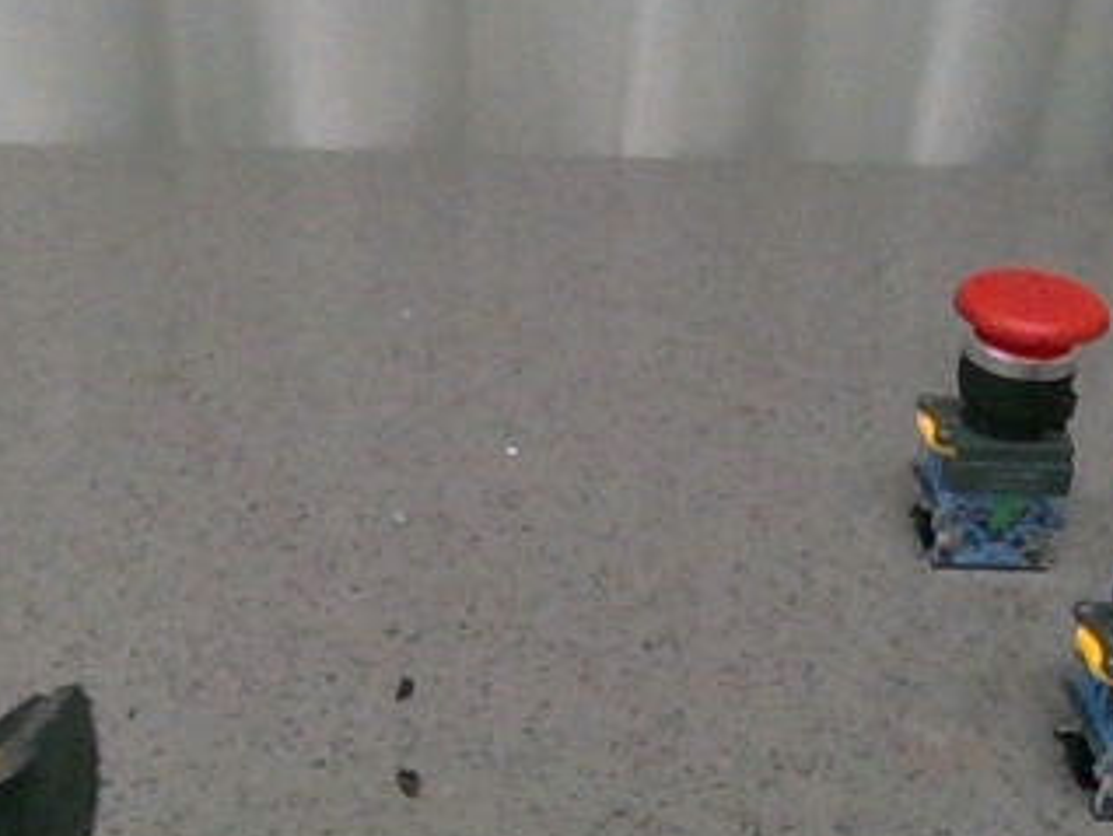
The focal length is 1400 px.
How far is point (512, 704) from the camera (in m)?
0.334
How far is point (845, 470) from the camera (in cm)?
43.1
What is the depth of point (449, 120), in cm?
70.6
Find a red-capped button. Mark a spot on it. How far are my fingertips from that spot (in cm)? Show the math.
Where the fingertips would meet: at (586, 720), depth ~ 10.2 cm
Red-capped button: at (1037, 316), depth ~ 35.0 cm
Forward = object depth - fingertip depth = 35.0 - 10.2 = 24.8 cm
Right of the fingertips ~ 13.5 cm
Down from the fingertips ~ -4.9 cm
Straight-line distance = sqrt(forward**2 + right**2 + down**2) = sqrt(24.8**2 + 13.5**2 + (-4.9)**2) = 28.7 cm
